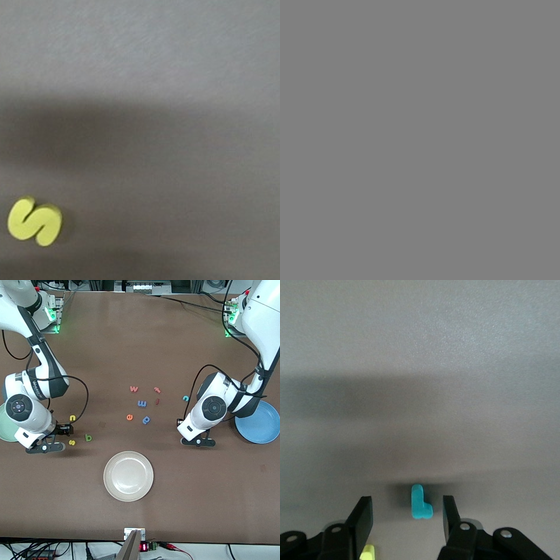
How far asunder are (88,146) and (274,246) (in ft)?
0.350

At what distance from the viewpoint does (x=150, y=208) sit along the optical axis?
22.3 centimetres

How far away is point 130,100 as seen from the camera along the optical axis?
0.705 feet

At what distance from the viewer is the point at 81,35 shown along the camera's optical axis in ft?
0.687

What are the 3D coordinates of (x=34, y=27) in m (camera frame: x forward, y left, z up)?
(0.207, 0.048, 0.051)

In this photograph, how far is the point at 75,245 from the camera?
8.76 inches

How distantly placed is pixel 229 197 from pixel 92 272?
3.08 inches

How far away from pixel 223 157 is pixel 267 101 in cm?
3.4

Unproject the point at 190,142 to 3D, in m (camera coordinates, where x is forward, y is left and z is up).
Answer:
(0.220, -0.024, -0.001)

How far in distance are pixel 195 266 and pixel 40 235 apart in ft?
0.260

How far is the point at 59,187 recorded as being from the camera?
218 millimetres

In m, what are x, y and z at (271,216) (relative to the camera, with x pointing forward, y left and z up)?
(0.228, -0.065, -0.038)

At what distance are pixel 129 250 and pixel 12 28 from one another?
120 mm

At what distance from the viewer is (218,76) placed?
217mm

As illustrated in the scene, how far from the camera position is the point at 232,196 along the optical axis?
0.225m

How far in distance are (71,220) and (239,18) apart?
12.4 centimetres

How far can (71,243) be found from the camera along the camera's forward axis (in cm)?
22.2

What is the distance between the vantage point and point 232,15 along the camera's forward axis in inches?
8.41
